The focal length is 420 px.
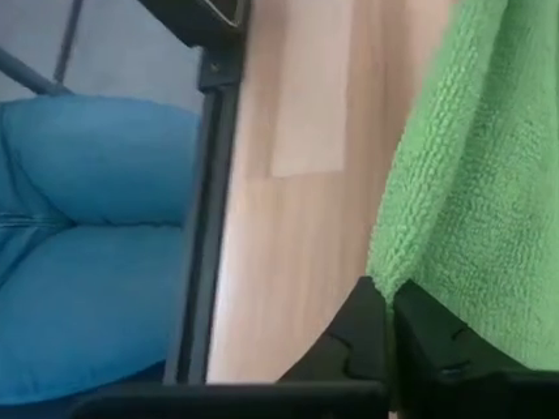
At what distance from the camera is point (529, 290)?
125mm

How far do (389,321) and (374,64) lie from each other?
0.428 feet

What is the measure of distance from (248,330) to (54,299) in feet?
0.921

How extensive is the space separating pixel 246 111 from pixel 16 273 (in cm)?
31.7

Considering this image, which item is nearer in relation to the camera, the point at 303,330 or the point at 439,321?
the point at 439,321

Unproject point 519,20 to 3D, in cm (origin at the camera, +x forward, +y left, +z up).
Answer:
(14.5, -8.7, 6.9)

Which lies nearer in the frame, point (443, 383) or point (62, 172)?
point (443, 383)

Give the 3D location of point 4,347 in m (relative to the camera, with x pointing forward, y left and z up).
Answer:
(0.384, 0.229, -0.117)

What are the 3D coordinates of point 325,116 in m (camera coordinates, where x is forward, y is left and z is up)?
(0.186, -0.021, 0.040)

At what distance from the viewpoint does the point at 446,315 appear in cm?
7.8

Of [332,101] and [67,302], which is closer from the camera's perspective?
[332,101]

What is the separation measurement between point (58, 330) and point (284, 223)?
286mm

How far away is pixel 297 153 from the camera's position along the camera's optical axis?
187mm

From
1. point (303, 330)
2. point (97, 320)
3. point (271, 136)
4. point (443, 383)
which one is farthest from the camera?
point (97, 320)

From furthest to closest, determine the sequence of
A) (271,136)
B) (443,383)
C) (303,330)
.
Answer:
1. (271,136)
2. (303,330)
3. (443,383)

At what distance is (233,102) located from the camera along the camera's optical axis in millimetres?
212

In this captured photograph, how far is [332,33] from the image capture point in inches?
7.73

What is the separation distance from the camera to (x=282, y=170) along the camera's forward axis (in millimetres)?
188

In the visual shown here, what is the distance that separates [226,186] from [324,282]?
0.067 metres

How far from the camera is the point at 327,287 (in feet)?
0.530

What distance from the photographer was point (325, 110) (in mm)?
186

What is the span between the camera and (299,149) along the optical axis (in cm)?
18.7

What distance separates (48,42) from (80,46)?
0.143 metres
